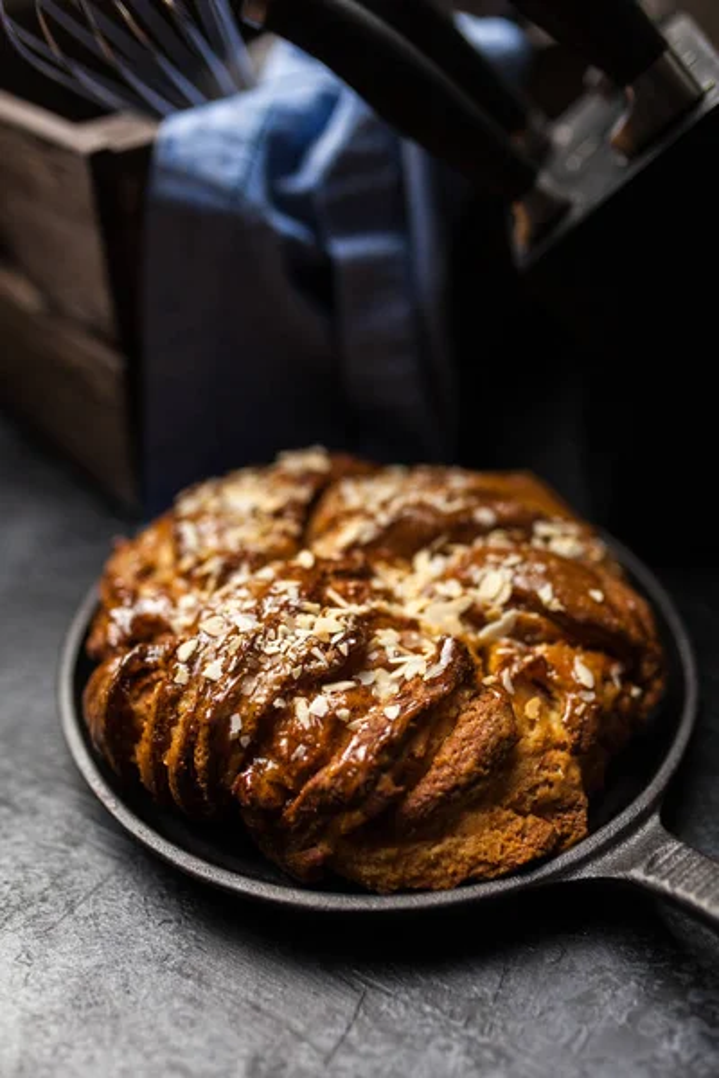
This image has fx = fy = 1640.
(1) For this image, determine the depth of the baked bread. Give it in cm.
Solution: Estimated at 61.4 centimetres.
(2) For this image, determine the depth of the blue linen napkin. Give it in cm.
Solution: Estimated at 82.9 centimetres.
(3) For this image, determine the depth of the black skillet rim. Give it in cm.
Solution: Estimated at 57.5 centimetres.
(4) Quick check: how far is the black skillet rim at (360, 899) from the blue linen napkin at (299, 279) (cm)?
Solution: Just about 36.3 centimetres.
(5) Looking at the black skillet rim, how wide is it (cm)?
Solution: About 20.6 centimetres, judging by the image.
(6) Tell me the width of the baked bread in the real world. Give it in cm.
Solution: Best guess: 21.5 centimetres.
